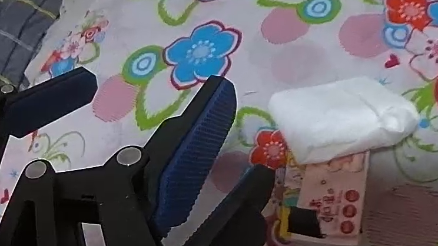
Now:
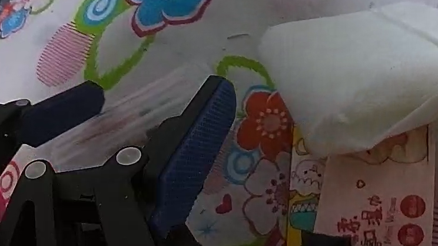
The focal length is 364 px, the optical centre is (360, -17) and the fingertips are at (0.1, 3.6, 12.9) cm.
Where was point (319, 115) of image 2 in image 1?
[301, 143]
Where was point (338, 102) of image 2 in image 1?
[311, 136]
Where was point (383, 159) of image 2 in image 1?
[337, 169]
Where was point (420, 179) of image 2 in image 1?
[357, 181]
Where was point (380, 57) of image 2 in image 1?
[335, 114]
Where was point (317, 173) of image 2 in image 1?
[300, 177]
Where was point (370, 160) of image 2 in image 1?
[329, 169]
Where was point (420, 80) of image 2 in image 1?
[357, 127]
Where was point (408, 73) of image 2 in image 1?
[350, 123]
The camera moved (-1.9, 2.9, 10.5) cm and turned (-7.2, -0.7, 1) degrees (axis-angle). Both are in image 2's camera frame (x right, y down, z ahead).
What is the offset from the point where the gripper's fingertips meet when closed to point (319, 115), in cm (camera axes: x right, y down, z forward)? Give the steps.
Same point in image 1: (301, 143)
Lens distortion: too large to triangulate
Depth: about 11.6 cm
Right of the camera: about -1.4 cm
Down from the camera: about 4.4 cm
From the fingertips = (right, down, depth) - fingertips = (-1.4, 4.4, 11.6) - (0.1, 3.6, 12.9) = (-1.5, 0.8, -1.3) cm
Would the fingertips close on that exact spot? yes
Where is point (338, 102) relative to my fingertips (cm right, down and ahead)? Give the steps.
Same point in image 1: (311, 136)
Lens distortion: too large to triangulate
Depth: about 11.8 cm
Right of the camera: about -0.8 cm
Down from the camera: about 4.0 cm
From the fingertips = (right, down, depth) - fingertips = (-0.8, 4.0, 11.8) - (0.1, 3.6, 12.9) = (-0.9, 0.4, -1.1) cm
Would the fingertips close on that exact spot? yes
